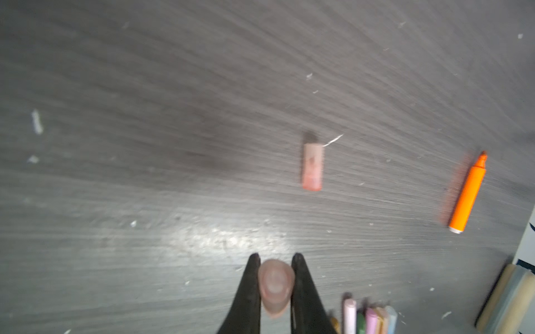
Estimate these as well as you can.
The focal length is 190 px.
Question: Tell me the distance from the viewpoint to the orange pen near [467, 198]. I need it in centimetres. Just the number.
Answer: 27.9

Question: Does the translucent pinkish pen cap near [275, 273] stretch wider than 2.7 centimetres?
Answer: no

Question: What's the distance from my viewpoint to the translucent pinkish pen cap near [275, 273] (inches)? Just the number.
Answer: 3.0

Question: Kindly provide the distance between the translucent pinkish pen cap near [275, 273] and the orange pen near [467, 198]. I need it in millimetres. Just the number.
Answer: 352

